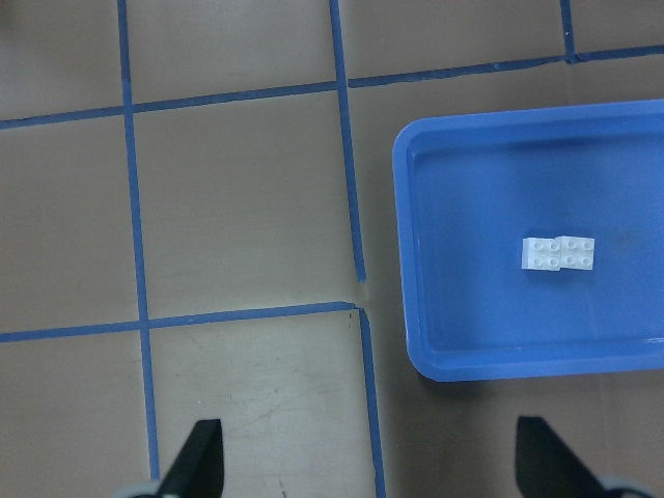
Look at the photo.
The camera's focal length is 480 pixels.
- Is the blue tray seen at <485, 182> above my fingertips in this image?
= yes
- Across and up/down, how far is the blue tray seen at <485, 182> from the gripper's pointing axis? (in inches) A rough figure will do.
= right by 6; up by 4
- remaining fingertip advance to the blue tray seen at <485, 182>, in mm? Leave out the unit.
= 363
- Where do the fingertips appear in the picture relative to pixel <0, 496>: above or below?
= above
